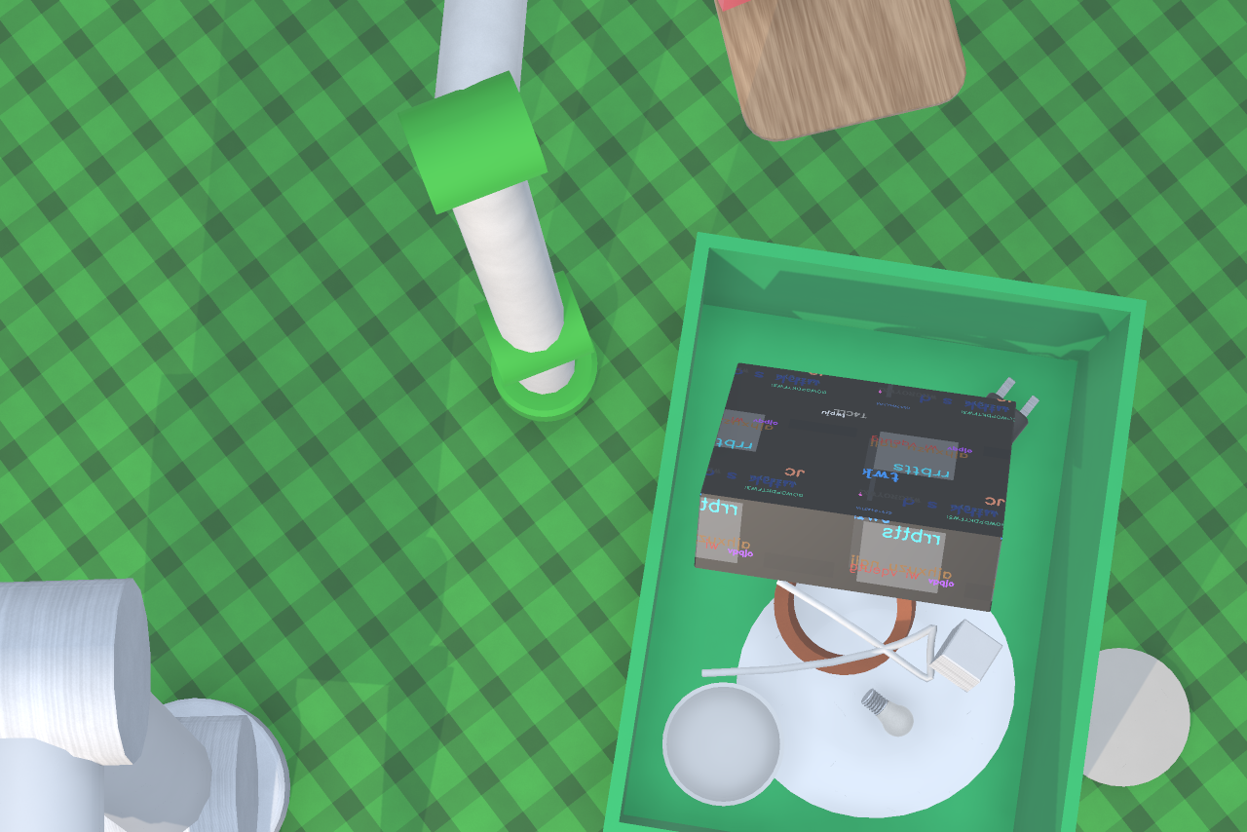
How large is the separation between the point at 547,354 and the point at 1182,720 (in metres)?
0.554

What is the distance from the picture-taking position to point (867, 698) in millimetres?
1814

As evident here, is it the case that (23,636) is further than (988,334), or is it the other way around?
(988,334)

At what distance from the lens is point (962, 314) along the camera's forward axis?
1.800 metres

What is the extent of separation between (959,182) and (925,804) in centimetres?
46.4

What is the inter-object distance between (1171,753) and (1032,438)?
25.0 centimetres

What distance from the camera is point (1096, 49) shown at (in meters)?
1.948

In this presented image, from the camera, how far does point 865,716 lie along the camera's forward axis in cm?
183.5

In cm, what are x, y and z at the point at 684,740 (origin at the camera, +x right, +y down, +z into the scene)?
(4.3, 23.0, 182.6)

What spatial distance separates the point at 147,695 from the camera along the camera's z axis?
1.419 m

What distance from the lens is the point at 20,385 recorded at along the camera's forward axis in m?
1.925

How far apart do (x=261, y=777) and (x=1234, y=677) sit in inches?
28.02

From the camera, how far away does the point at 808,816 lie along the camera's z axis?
6.144ft

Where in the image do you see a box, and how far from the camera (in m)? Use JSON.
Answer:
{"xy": [857, 486], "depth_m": 1.667}

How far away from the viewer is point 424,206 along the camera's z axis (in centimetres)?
193.9

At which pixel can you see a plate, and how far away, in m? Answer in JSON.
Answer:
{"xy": [850, 736], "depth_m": 1.839}

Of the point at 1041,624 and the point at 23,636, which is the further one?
the point at 1041,624

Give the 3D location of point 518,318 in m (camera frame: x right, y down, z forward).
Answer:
(-0.066, -0.062, 1.630)
